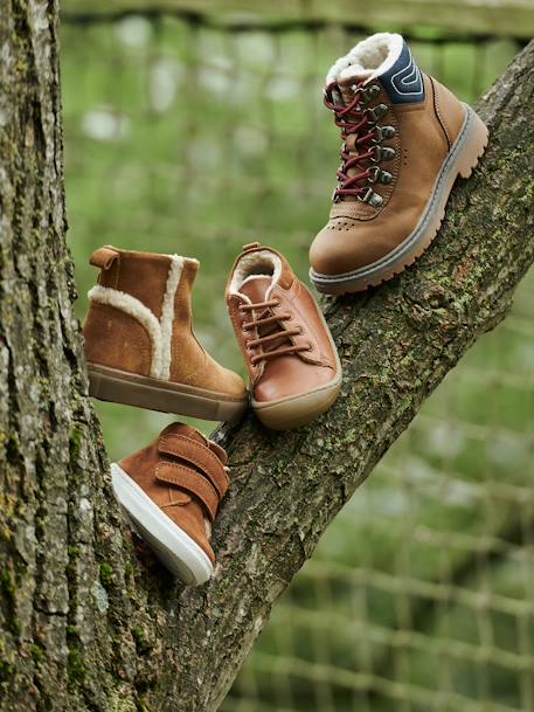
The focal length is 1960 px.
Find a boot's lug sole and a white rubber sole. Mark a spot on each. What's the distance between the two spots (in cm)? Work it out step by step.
Boot's lug sole: pixel (427, 223), depth ≈ 150.7 cm
White rubber sole: pixel (160, 532), depth ≈ 137.9 cm
Offset in the image plane ≈ 30.0 cm
Depth offset = 150.7 − 137.9 = 12.8 cm
Straight-line distance = √(offset in the image plane² + depth offset²) = √(30.0² + 12.8²) = 32.6 cm
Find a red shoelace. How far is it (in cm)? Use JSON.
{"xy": [362, 140], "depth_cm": 151.3}
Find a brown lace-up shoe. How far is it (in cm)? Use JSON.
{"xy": [389, 164], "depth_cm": 151.4}
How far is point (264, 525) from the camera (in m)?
1.446
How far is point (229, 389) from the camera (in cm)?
145.9
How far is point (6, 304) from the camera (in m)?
1.259
